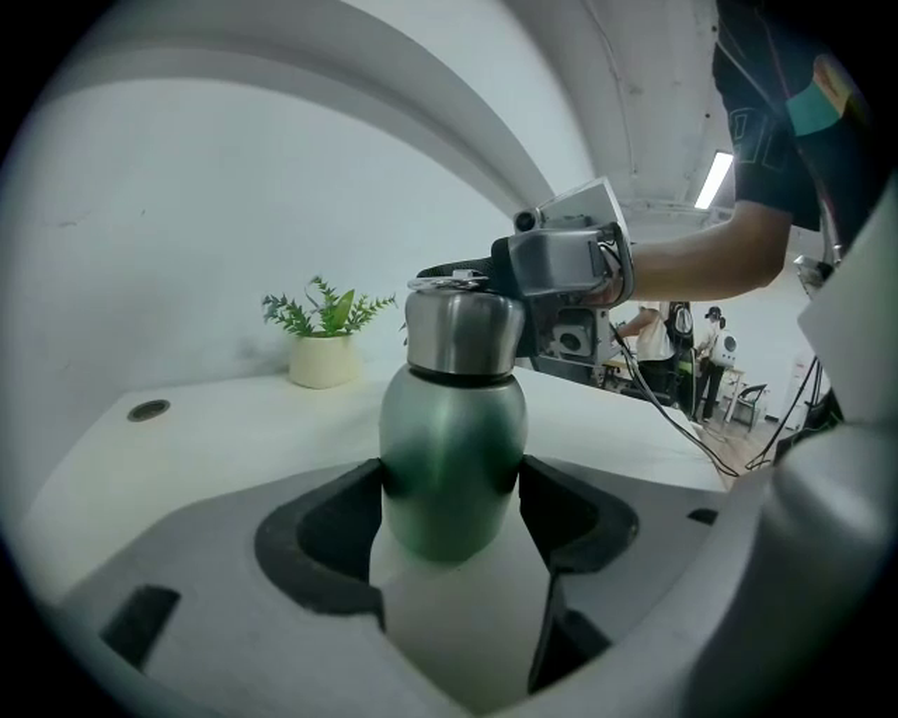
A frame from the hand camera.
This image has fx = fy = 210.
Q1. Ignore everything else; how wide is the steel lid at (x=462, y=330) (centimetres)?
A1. 2.8 centimetres

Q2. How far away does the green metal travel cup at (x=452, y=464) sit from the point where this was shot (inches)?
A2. 2.7 inches

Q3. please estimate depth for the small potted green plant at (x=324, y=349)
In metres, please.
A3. 0.288 metres

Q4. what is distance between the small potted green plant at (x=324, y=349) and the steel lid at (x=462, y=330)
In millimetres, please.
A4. 291 millimetres

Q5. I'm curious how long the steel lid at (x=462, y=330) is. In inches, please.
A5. 1.6 inches

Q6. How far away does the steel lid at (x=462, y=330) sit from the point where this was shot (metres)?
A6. 0.066 metres

